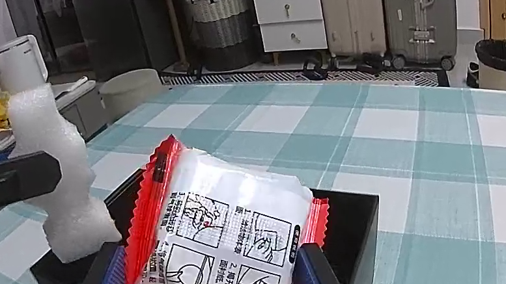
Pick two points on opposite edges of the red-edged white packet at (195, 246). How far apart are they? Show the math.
Physical span ≈ 5.0 cm
Edge pixels: (130, 227), (291, 275)
Span in the image = √((291 − 130)² + (275 − 227)²) = 168 px
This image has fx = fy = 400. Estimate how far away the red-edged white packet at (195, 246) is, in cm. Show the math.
Depth = focal length × physical span ÷ span in the image = 400 × 5.0 ÷ 168 = 11.9 cm
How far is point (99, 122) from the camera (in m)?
1.230
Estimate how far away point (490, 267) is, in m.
0.223
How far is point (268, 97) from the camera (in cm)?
56.7
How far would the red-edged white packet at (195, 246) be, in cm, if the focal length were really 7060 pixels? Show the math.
Depth = focal length × physical span ÷ span in the image = 7060 × 5.0 ÷ 168 = 210.1 cm
